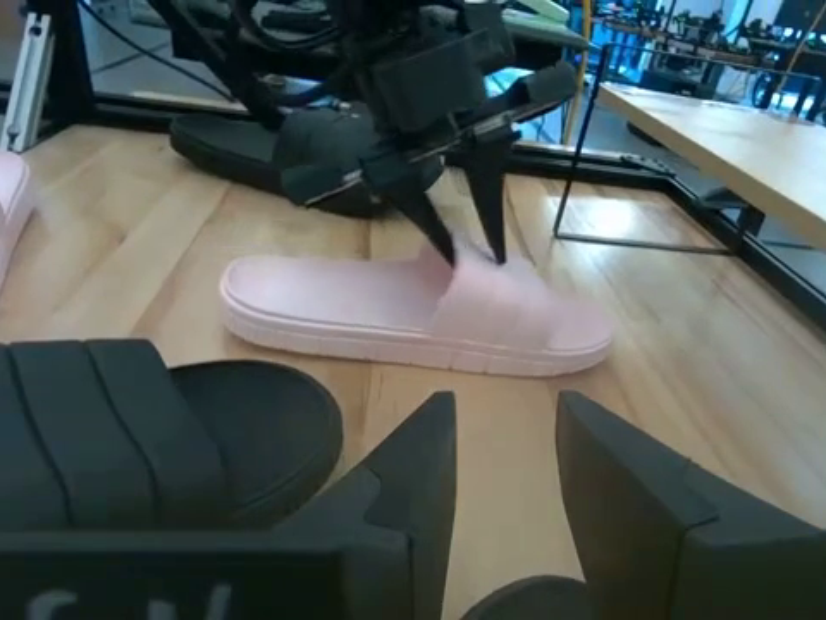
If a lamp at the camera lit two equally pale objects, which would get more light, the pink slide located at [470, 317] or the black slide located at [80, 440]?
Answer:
The black slide
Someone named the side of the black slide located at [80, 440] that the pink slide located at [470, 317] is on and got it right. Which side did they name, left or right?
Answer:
Right
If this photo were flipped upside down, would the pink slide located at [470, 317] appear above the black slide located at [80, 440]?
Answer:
No
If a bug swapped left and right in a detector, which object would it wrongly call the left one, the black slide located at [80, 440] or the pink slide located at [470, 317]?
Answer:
The pink slide
